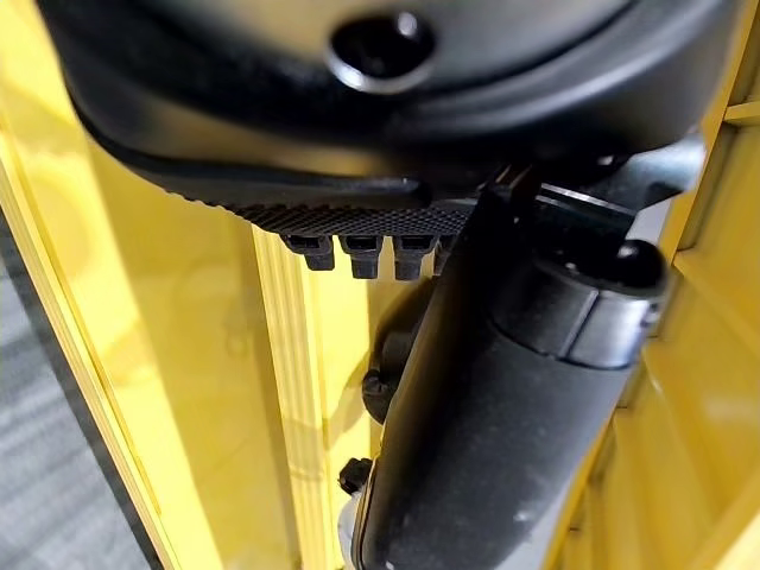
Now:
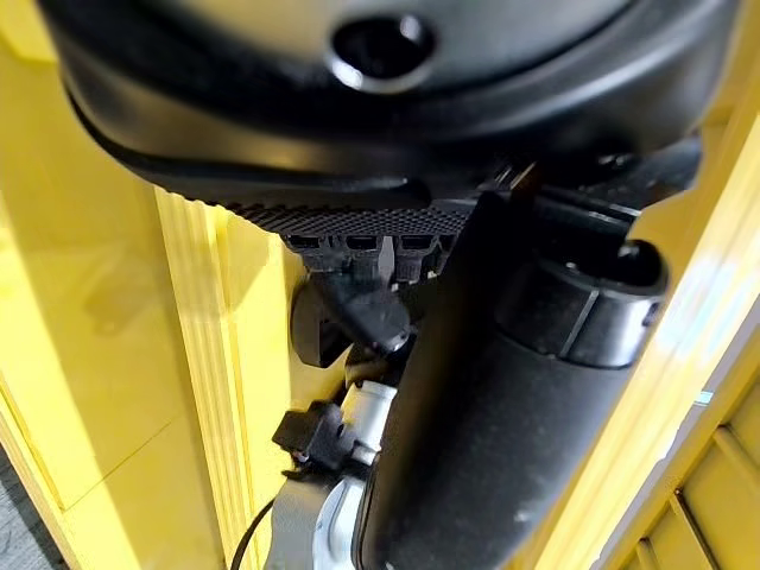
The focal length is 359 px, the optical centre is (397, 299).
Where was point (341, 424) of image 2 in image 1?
hidden
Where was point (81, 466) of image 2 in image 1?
[177, 474]
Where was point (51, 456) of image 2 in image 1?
[152, 465]
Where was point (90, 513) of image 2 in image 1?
[184, 518]
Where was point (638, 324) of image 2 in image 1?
on the gripper
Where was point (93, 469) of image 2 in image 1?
[187, 477]
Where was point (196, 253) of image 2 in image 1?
[288, 286]
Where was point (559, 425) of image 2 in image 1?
on the gripper
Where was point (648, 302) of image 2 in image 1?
on the gripper
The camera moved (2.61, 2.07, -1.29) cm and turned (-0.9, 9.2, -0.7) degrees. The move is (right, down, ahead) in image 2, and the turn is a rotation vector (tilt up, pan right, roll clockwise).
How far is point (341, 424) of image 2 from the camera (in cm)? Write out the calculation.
Same point in image 1: hidden, so can't triangulate
Depth by eye: about 22.9 cm
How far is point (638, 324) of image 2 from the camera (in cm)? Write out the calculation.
Same point in image 1: it moves with the camera, so can't triangulate
Depth by eye: about 5.1 cm
